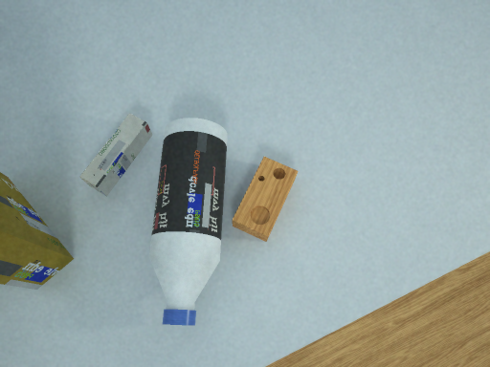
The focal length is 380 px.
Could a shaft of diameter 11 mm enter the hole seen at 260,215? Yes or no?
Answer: Yes
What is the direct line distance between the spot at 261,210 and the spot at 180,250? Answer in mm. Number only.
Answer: 102
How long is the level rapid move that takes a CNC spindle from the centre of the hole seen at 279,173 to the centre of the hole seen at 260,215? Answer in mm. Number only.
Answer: 51
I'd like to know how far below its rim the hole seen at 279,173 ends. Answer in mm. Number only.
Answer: 11
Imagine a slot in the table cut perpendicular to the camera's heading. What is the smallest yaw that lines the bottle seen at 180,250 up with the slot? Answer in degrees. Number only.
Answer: 88
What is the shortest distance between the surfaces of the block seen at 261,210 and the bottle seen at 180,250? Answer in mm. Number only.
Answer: 10
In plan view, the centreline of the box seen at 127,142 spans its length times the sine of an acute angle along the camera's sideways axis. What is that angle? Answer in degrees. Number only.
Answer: 28
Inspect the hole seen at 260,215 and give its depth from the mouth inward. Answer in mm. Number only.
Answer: 6
